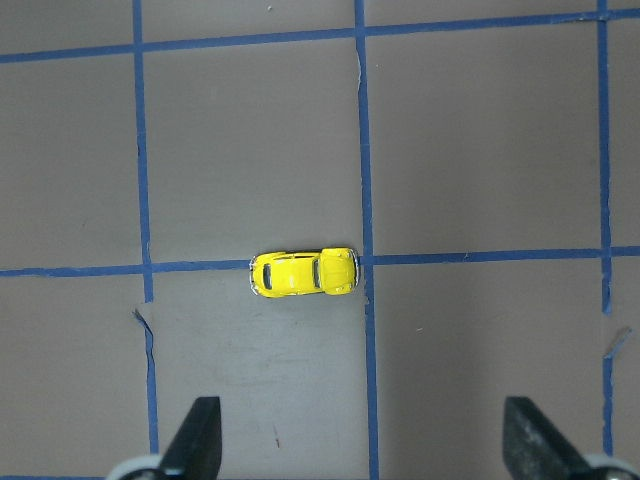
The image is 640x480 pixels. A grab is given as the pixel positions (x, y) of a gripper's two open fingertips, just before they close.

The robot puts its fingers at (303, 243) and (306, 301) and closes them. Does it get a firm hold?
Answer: Yes

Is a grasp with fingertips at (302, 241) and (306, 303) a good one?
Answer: Yes

